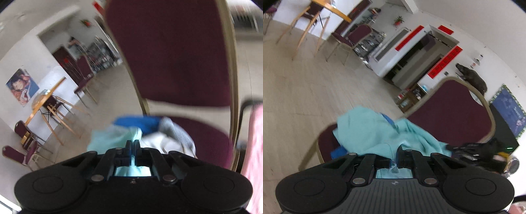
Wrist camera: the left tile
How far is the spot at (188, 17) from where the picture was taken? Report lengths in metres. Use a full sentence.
The spot at (188, 17) sits 0.181 m from the camera.
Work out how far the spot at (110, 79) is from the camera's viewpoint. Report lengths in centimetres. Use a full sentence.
The camera sees the spot at (110, 79) at a depth of 267.7 cm.
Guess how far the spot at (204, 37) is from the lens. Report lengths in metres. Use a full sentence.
The spot at (204, 37) is at a depth of 0.187 m.
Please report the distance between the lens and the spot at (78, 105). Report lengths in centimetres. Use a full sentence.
Seen from the camera, the spot at (78, 105) lies at a depth of 263.1 cm.
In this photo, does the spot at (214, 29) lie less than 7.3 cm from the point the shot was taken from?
No.
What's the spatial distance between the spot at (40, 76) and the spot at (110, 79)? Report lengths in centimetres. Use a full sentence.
The straight-line distance between the spot at (40, 76) and the spot at (110, 79) is 171.9 cm.
